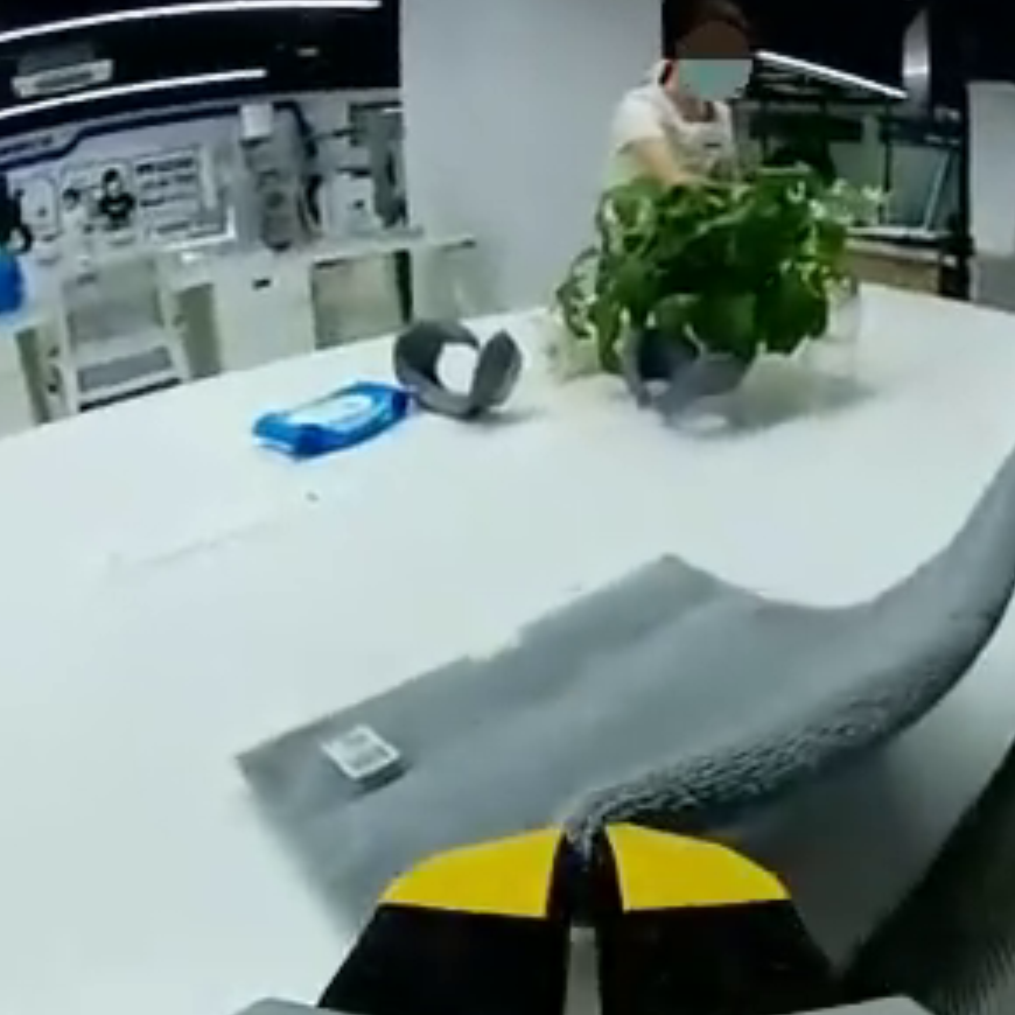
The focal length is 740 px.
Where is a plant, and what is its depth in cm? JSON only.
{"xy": [726, 267], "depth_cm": 84.2}
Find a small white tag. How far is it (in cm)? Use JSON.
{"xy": [362, 750], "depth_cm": 36.5}
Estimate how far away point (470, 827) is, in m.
0.319
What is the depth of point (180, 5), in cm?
361.6
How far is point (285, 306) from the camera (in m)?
2.707
